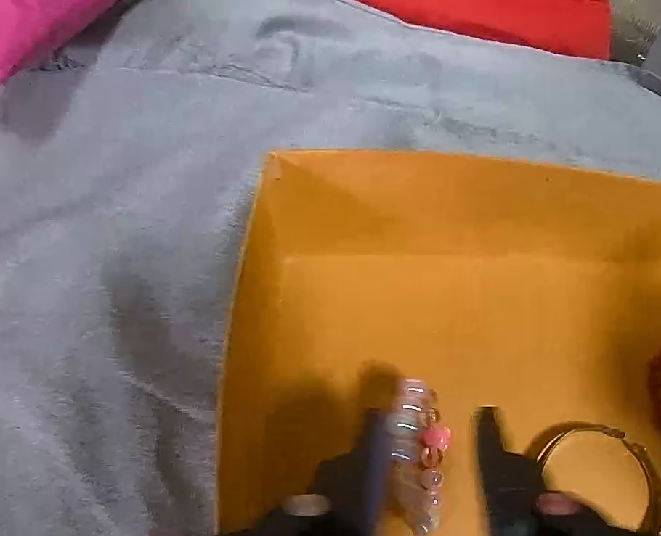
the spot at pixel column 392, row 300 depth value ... 19.8 centimeters.
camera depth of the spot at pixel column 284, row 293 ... 20.0 centimeters.
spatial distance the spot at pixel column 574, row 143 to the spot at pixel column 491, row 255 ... 16.5 centimeters.
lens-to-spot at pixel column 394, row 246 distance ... 20.7 centimeters.
